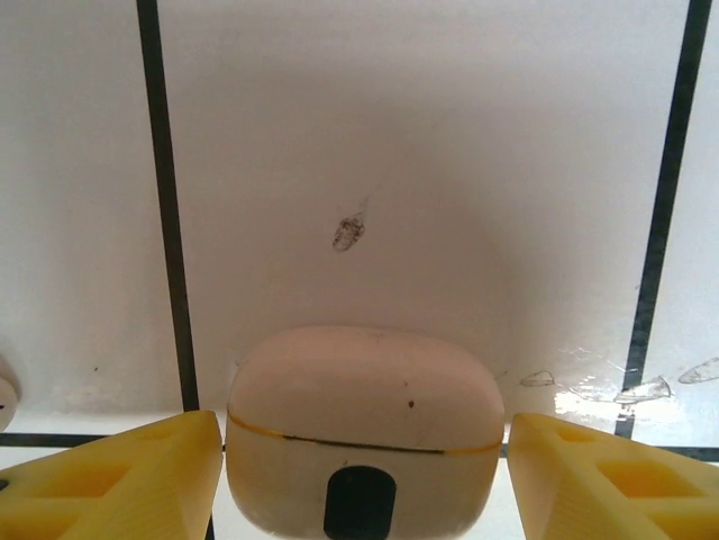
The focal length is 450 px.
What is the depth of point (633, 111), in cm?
8.3
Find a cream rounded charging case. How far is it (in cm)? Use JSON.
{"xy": [365, 432], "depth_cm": 6.9}
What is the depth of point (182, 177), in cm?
9.0
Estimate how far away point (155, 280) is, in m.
0.10
